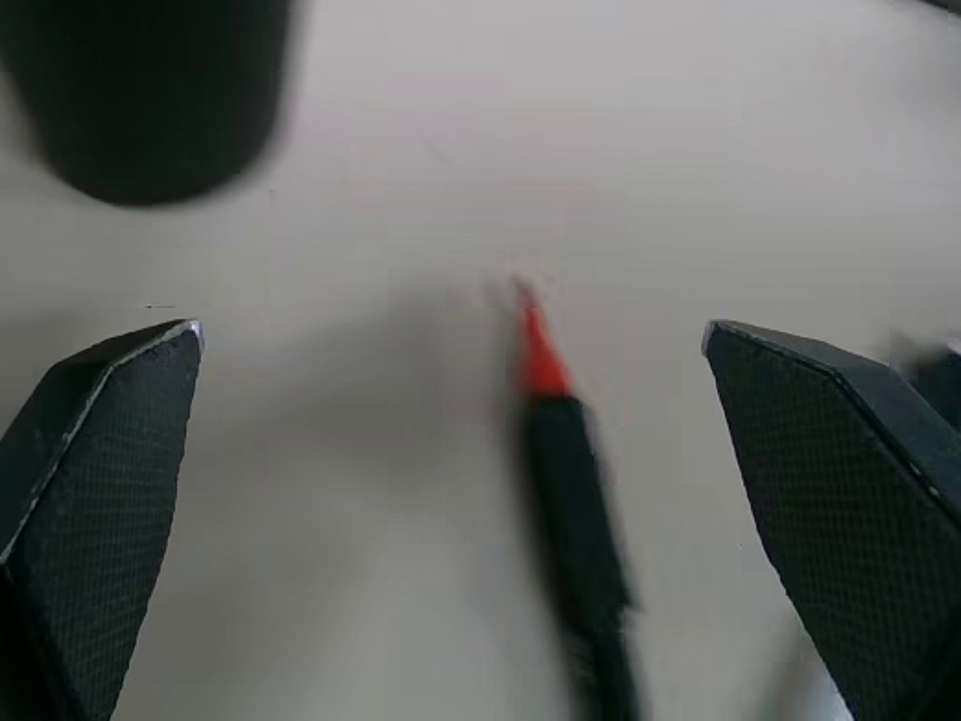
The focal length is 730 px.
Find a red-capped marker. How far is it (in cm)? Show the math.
Location: (570, 480)
Opposite edges: (532, 512), (606, 495)
Span in pixels = √((606 - 532)² + (512 - 495)²) = 76 px
True span ≈ 1.4 cm
Depth = focal length · true span / span in pixels = 730 · 1.4 / 76 = 13.4 cm
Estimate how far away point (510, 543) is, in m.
0.138
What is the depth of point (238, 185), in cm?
16.9
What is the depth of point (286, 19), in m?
0.147
